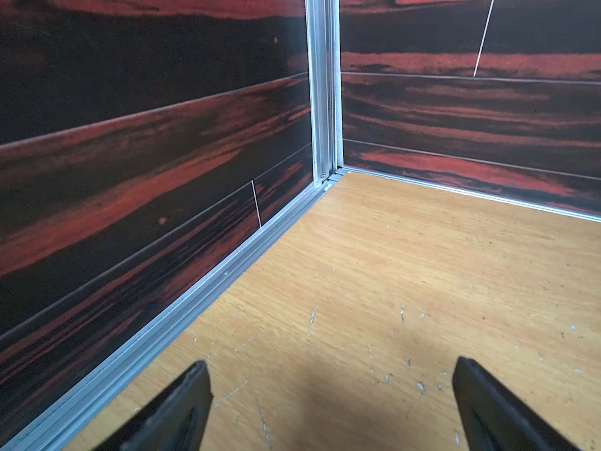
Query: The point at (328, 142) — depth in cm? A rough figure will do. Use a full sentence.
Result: From where the picture was taken, the point at (328, 142) is about 46 centimeters away.
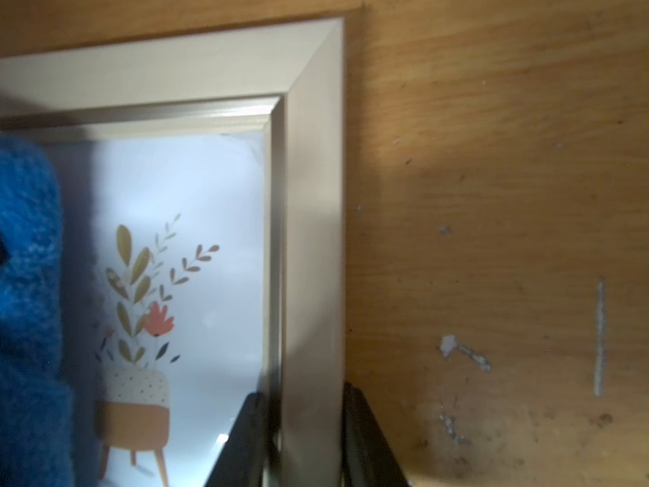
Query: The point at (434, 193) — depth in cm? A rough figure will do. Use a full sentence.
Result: From where the picture was taken, the point at (434, 193) is about 10 centimeters away.
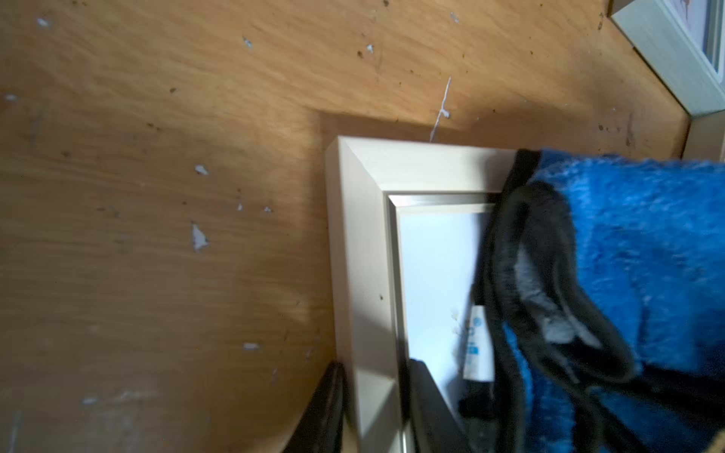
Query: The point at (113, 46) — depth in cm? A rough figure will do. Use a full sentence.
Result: From where the picture was taken, the point at (113, 46) is about 7 centimeters away.
